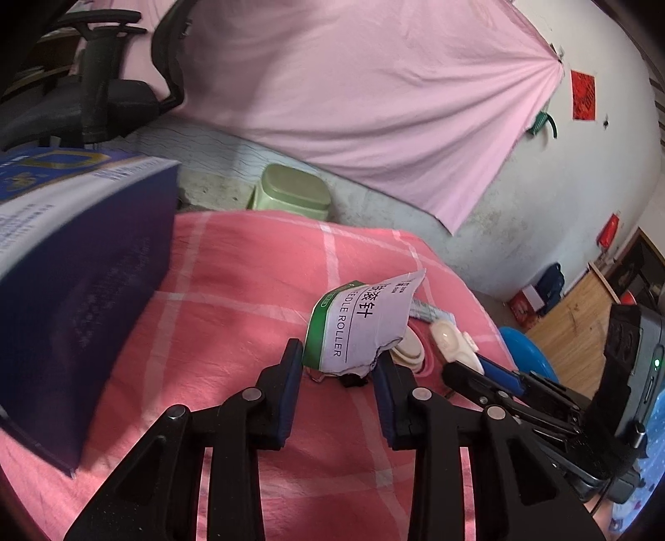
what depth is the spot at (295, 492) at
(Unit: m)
0.08 m
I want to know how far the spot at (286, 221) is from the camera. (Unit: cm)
21 cm
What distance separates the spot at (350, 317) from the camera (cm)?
11 cm
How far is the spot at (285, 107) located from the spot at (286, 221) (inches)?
28 in
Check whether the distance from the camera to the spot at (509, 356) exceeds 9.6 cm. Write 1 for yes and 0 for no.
1
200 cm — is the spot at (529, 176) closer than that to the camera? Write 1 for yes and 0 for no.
1
